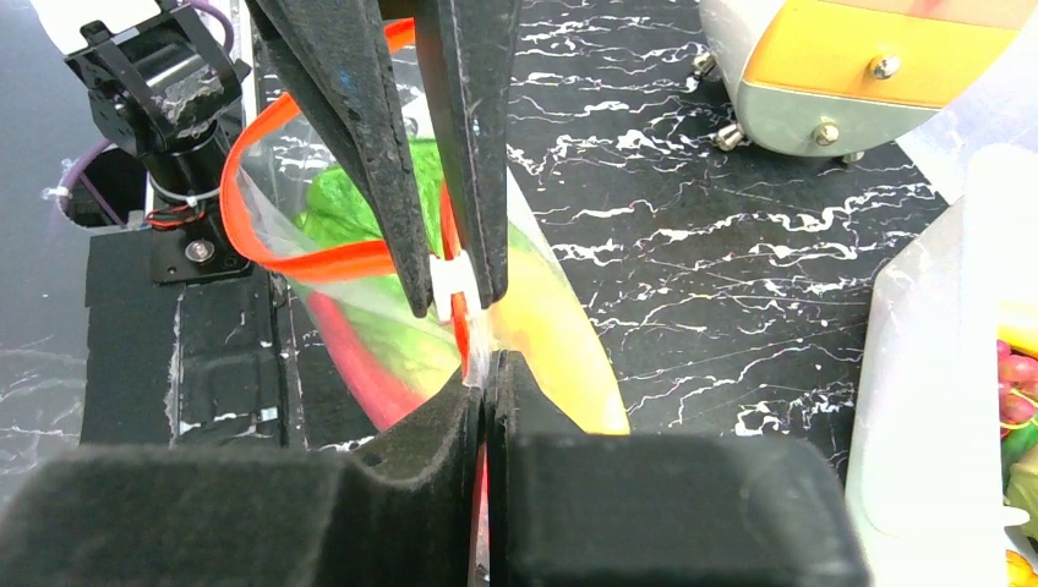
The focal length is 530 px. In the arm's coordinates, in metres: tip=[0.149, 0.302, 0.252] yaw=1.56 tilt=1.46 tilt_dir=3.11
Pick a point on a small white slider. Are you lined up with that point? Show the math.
Small white slider: at (451, 279)
Spot straight below the gripper: (490, 360)
Error right in the picture ≈ -0.013 m
Error up in the picture ≈ -0.002 m
Picture right, in the arm's axes = (cos(yaw), sin(yaw)) = (cos(1.56), sin(1.56)) = (0.011, 1.000)
Picture up, in the arm's axes = (-sin(yaw), cos(yaw)) = (-1.000, 0.011)
Move = error right · picture right + error up · picture up = -0.013 · (0.011, 1.000) + (-0.002) · (-1.000, 0.011) = (0.002, -0.013) m
New position = tip + move = (0.149, 0.302) + (0.002, -0.013) = (0.151, 0.289) m
Length of the move = √(0.002² + (-0.013)²) = 0.013 m
Lined up (within 0.02 m)? 0.013 < 0.02, so yes
